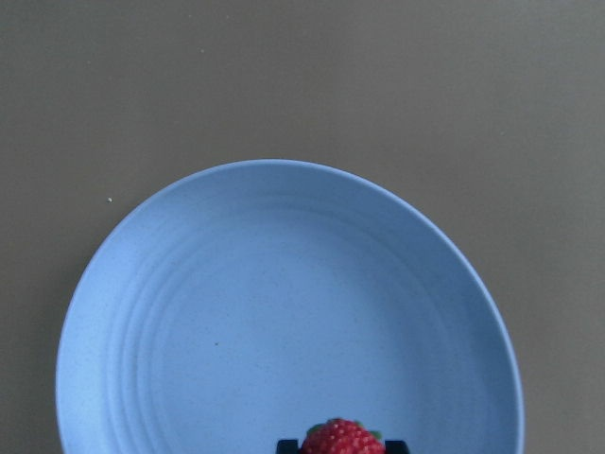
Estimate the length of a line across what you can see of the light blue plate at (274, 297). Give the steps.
Actual size ≈ 20.6 cm
Opposite edges: (70, 306), (494, 306)
Apparent size = 494 - 70 = 424 px
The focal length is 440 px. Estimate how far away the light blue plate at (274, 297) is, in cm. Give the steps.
Distance from the camera = focal length * actual size / apparent size = 440 * 20.6 / 424 = 21.4 cm
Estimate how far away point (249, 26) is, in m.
0.246
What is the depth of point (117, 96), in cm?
26.2
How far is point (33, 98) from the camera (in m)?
0.275
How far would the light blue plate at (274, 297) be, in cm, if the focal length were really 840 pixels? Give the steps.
Distance from the camera = focal length * actual size / apparent size = 840 * 20.6 / 424 = 40.8 cm
